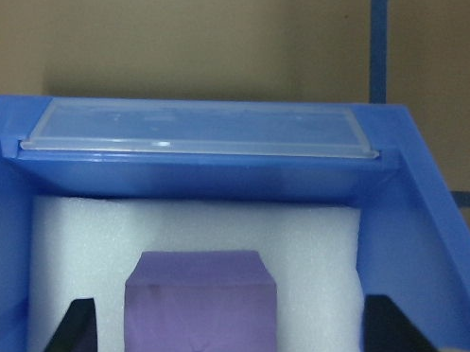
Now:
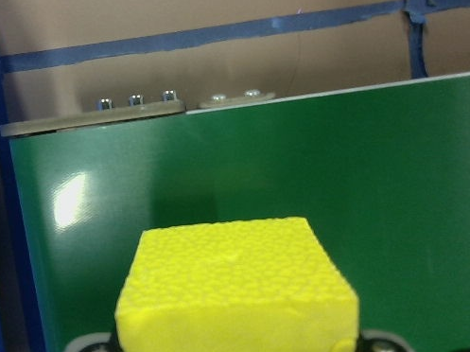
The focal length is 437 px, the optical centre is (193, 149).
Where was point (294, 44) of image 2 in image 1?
out of view
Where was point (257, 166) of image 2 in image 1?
out of view
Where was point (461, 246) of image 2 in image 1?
out of view
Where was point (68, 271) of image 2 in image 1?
out of view
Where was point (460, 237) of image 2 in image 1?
out of view
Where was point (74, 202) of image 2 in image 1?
out of view
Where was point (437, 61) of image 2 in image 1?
out of view
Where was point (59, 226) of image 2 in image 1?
out of view
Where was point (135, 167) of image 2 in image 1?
out of view
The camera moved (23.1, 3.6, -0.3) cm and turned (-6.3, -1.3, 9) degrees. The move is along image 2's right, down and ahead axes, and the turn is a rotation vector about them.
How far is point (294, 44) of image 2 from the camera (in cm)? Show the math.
Match in image 1: out of view, so can't triangulate
Estimated depth ≈ 24.7 cm
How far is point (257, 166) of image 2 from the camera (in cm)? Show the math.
Match in image 1: out of view, so can't triangulate
Estimated depth ≈ 18.3 cm
